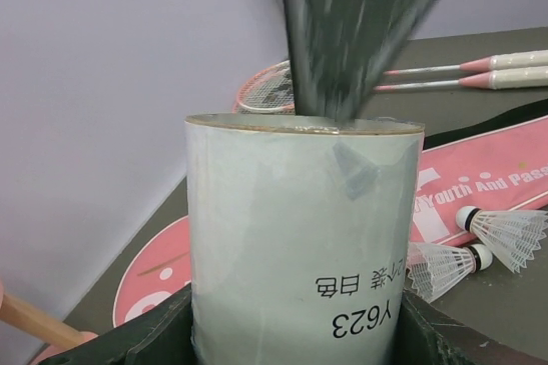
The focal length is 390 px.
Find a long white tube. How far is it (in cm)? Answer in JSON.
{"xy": [292, 278], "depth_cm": 8.2}
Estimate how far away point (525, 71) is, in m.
0.522
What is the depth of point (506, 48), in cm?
59.5
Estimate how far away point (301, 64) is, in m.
0.087
